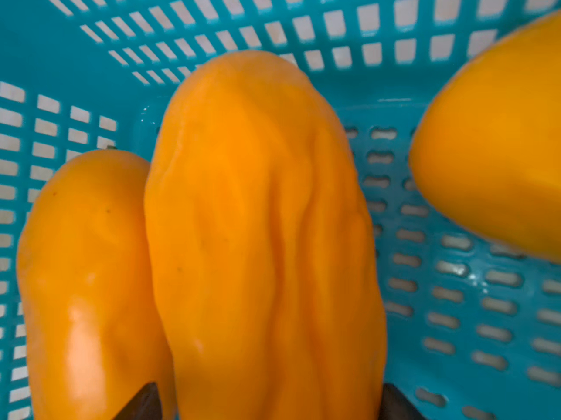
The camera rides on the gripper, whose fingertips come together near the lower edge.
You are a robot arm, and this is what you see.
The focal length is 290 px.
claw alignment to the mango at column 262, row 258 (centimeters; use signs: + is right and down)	-0.3, -5.4
